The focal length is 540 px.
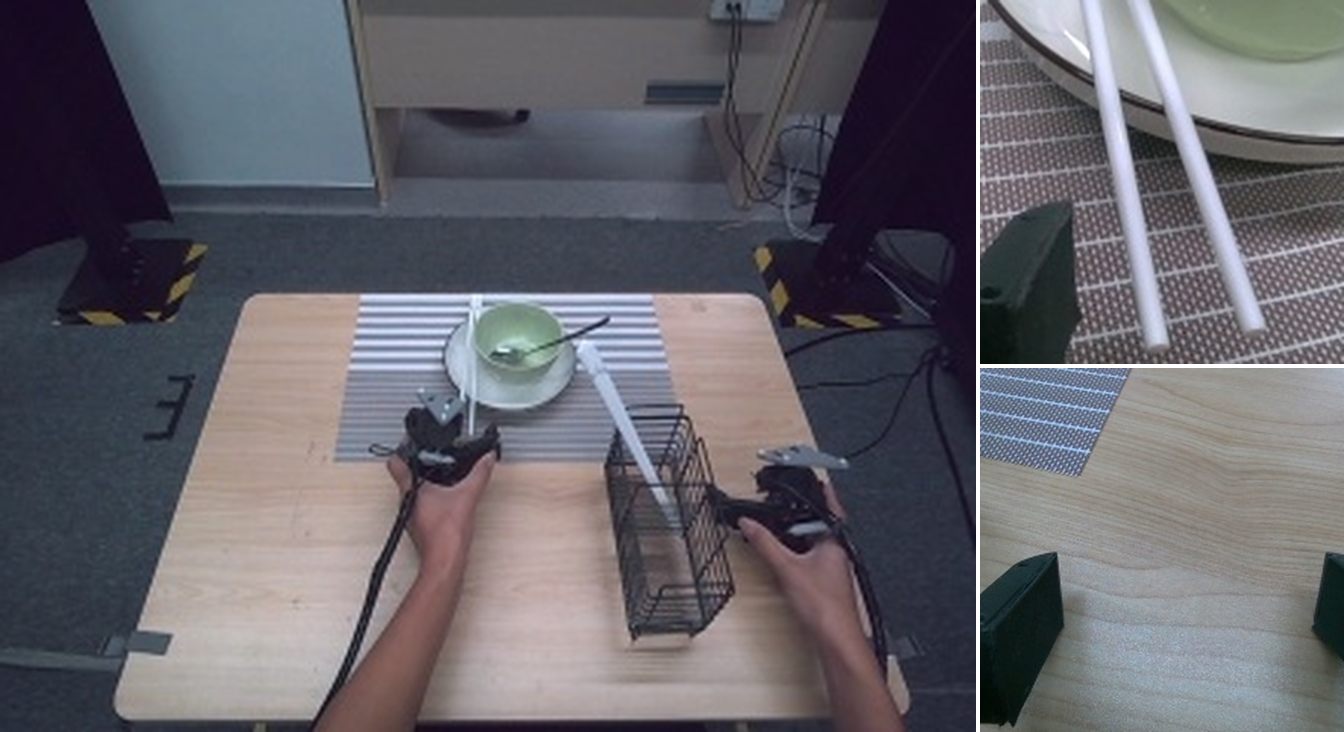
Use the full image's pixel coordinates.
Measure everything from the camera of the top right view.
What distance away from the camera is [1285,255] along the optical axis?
0.472ft

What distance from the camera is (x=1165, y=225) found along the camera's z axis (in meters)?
0.146

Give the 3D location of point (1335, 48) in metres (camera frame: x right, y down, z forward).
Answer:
(0.056, -0.043, 0.175)

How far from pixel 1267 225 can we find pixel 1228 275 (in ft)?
0.187

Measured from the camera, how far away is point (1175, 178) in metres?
0.157

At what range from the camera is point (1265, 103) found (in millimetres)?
173

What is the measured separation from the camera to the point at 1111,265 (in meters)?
0.136

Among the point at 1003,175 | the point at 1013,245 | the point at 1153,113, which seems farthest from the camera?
the point at 1003,175

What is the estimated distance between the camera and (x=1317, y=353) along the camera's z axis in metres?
0.127

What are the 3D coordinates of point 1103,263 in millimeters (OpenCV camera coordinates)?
(-15, 21, 136)

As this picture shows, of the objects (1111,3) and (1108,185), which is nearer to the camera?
(1108,185)

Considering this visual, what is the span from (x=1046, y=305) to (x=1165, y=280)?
6.0 centimetres

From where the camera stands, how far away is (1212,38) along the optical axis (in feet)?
0.584

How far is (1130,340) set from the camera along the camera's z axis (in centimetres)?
12.3

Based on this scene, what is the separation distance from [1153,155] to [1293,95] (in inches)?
2.03

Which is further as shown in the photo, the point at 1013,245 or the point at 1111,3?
the point at 1111,3

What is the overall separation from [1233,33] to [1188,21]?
0.65 inches
